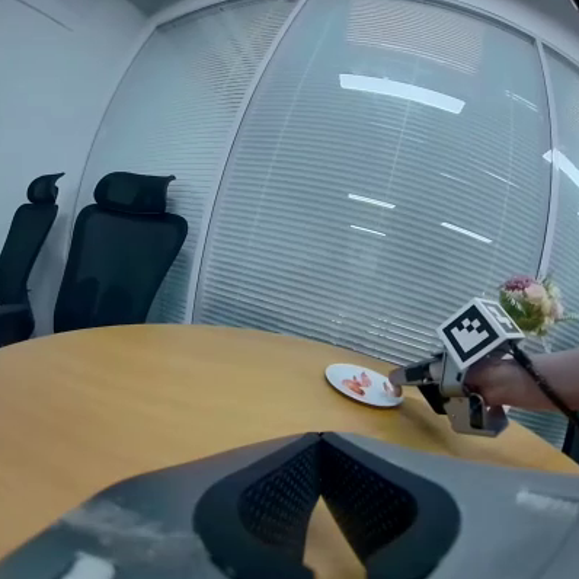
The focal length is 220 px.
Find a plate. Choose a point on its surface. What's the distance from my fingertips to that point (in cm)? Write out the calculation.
Where the fingertips would meet: at (326, 418), depth ~ 11.0 cm
Plate: at (364, 381), depth ~ 40.6 cm
Forward = object depth - fingertip depth = 40.6 - 11.0 = 29.6 cm
Right of the fingertips ~ 9.4 cm
Down from the fingertips ~ 7.0 cm
Straight-line distance = sqrt(forward**2 + right**2 + down**2) = sqrt(29.6**2 + 9.4**2 + 7.0**2) = 31.8 cm
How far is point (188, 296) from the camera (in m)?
0.70
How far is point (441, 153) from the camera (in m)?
0.51
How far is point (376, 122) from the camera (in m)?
0.53
